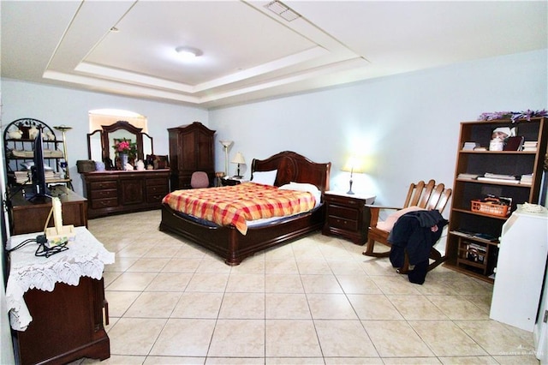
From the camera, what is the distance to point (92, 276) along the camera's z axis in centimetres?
169

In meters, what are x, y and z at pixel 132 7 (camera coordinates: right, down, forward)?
(-1.33, -1.64, 2.46)

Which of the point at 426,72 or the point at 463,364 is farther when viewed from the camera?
the point at 426,72

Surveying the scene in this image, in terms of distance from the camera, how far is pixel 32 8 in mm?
2188

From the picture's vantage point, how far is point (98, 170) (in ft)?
17.5

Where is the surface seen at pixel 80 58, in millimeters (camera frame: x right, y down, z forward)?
(-2641, -1685, 3564)

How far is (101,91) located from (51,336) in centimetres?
498

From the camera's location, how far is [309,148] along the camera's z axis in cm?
505

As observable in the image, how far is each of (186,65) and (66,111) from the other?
2716 mm

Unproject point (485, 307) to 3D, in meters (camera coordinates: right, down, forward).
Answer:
(1.98, 1.16, 2.45)

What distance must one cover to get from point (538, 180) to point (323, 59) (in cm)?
277

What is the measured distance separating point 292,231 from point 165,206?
6.99 ft

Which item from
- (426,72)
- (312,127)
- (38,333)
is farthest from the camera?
(312,127)

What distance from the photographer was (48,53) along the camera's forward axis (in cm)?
319

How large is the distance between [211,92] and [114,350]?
4.89 m

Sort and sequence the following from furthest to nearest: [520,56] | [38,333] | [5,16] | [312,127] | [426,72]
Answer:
[312,127] → [426,72] → [520,56] → [5,16] → [38,333]

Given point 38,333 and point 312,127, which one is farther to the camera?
point 312,127

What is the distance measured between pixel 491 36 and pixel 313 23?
1.76 m

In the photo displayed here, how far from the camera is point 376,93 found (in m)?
4.12

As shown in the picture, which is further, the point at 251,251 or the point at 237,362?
the point at 251,251

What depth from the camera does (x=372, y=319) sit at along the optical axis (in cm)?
224

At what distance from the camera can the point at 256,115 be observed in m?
5.96

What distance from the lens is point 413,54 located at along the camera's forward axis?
308 cm
